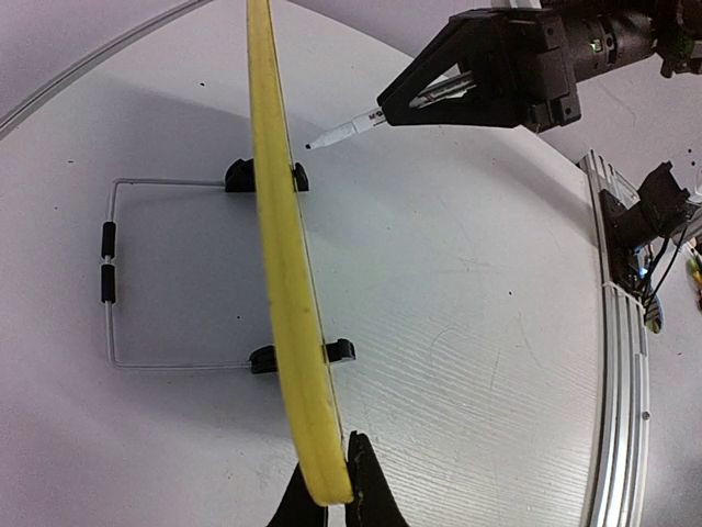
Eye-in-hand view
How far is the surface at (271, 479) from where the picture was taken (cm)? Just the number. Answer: 21.4
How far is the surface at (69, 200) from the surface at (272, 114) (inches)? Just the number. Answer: 11.6
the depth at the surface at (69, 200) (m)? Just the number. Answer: 0.257
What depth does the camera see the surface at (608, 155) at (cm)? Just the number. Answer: 56.4
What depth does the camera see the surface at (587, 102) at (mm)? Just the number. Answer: 507
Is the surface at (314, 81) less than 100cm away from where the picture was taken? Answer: Yes
